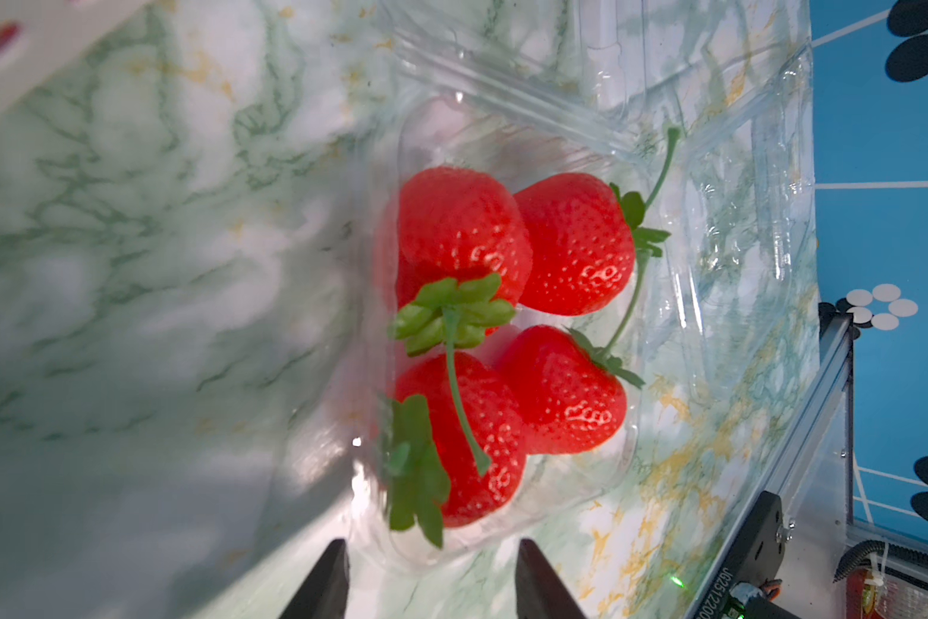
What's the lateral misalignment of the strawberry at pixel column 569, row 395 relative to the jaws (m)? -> right 0.043
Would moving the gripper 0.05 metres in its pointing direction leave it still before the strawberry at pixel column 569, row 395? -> no
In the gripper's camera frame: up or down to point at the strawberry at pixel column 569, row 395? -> up
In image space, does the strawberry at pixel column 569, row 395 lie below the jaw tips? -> no
